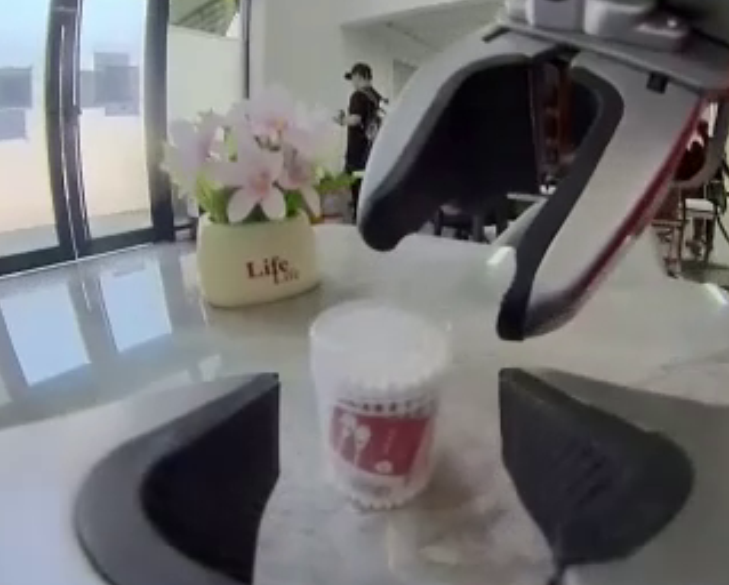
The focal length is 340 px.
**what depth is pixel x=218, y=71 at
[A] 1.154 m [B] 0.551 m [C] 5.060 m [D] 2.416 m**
D

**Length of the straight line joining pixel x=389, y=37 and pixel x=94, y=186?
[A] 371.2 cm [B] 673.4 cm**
A

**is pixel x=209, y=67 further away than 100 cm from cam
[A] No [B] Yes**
B

